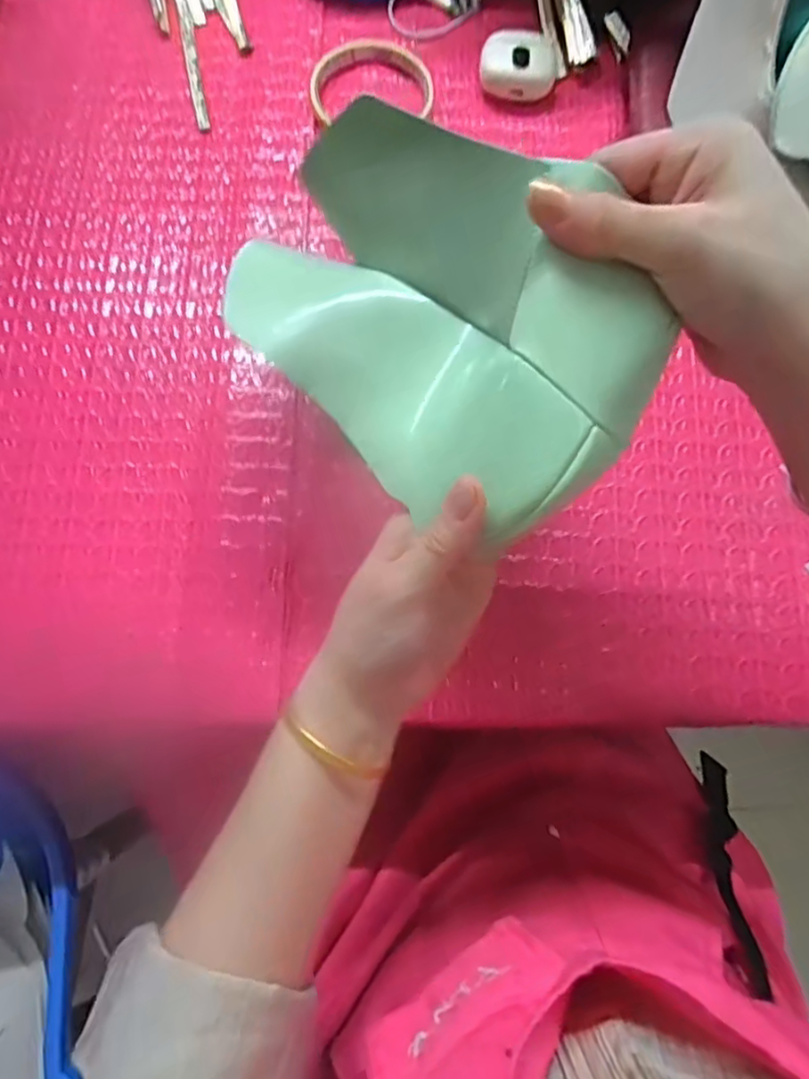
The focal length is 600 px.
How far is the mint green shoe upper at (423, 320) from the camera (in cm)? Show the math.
Endpoints: (310, 147), (619, 456)
Real span ≈ 16.7 cm
Span in pixels = √((619 − 310)² + (456 − 147)²) = 437 px
Distance = focal length × real span / span in pixels = 600 × 16.7 / 437 = 22.9 cm
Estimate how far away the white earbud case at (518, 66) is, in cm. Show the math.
Endpoints: (479, 66), (557, 66)
Real span ≈ 5.6 cm
Span in pixels = 557 − 479 = 78 px
Distance = focal length × real span / span in pixels = 600 × 5.6 / 78 = 43.1 cm
